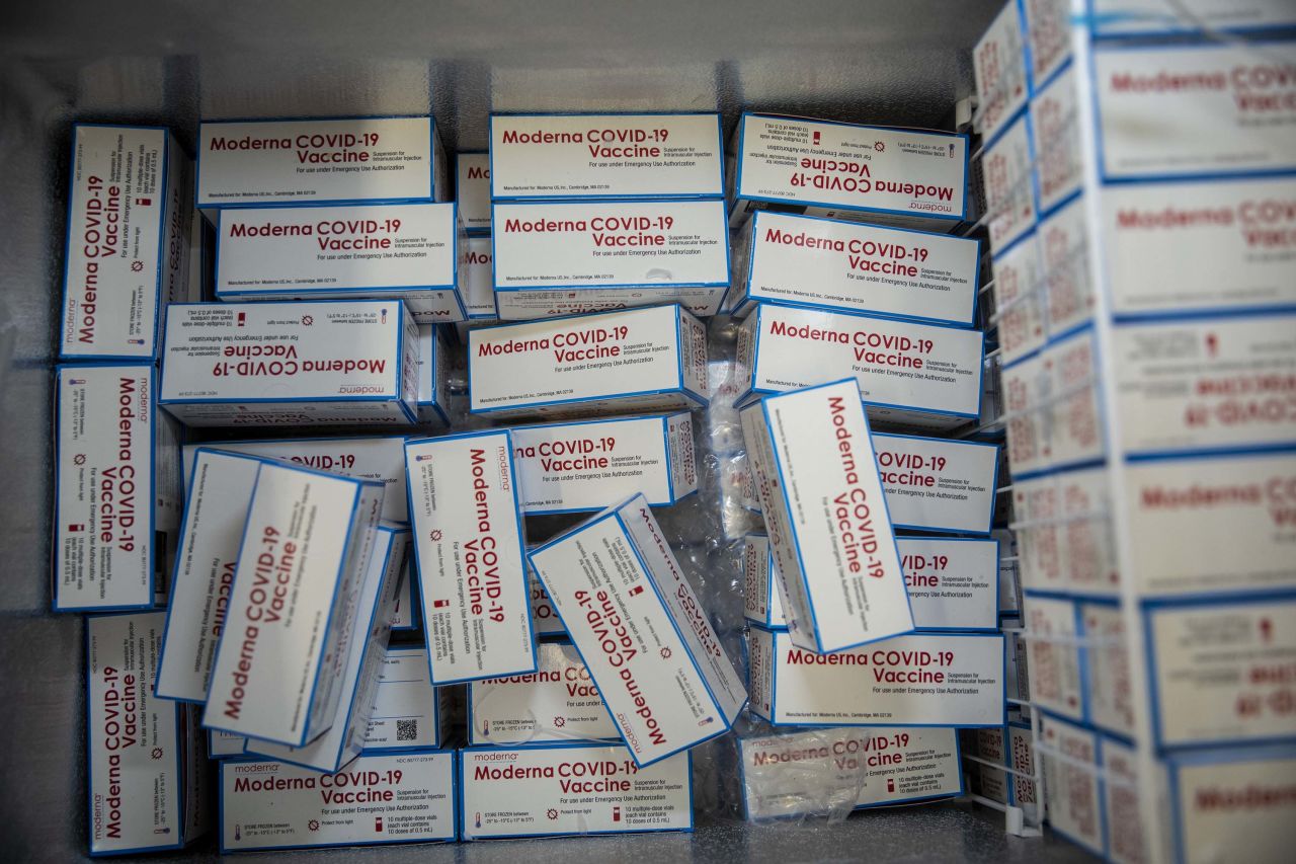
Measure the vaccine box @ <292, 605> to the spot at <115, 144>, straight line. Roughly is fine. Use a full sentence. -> The 3D distance between the vaccine box @ <292, 605> and the spot at <115, 144> comes to 284 mm.
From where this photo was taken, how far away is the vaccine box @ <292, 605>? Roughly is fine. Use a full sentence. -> Seen from the camera, the vaccine box @ <292, 605> lies at a depth of 541 mm.
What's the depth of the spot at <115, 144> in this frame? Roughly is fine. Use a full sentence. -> In camera coordinates, the spot at <115, 144> has a depth of 608 mm.
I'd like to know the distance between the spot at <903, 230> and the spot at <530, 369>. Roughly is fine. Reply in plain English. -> Straight-line distance, the spot at <903, 230> to the spot at <530, 369>: 232 mm.
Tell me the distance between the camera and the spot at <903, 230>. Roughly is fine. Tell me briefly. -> The depth of the spot at <903, 230> is 627 mm.
